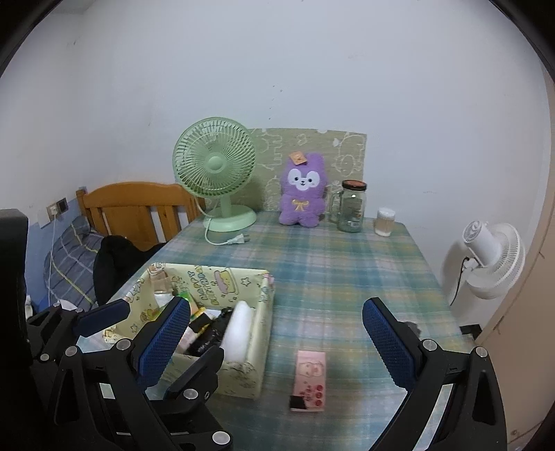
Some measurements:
- Give three numbers, x, y, z, in mm: the position of the green fan relative to the camera, with axes x right, y down, z forward.
= (-144, -190, 468)
- Estimate where the purple plush toy is relative to the camera in 3D, returning x, y, z in mm with axes x right, y down, z forward.
= (85, -166, 590)
- Give the position of the pink tissue packet in the camera frame (x right, y down, z forward), in mm.
= (42, 189, 219)
